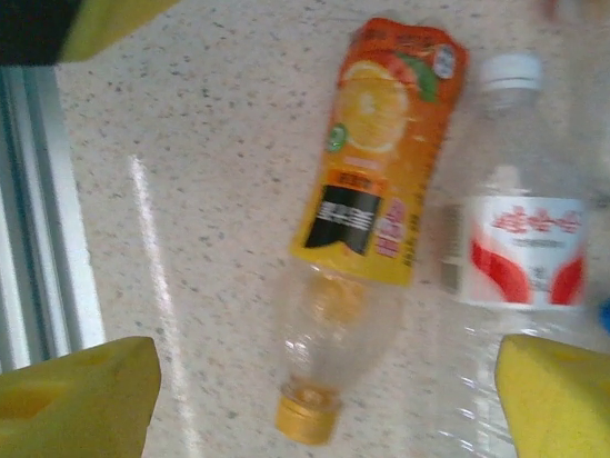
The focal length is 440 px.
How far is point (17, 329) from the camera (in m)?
0.25
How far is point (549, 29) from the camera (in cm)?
25.8
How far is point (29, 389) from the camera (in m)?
0.07
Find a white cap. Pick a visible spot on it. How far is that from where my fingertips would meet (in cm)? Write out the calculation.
Where the fingertips would meet: at (327, 357), depth ≈ 9.3 cm
White cap: at (505, 71), depth ≈ 21.0 cm
Forward = object depth - fingertip depth = 21.0 - 9.3 = 11.7 cm
Right of the fingertips ≈ 8.8 cm
Down from the fingertips ≈ -9.5 cm
Distance = sqrt(forward^2 + right^2 + down^2) = sqrt(11.7^2 + 8.8^2 + (-9.5)^2) = 17.5 cm
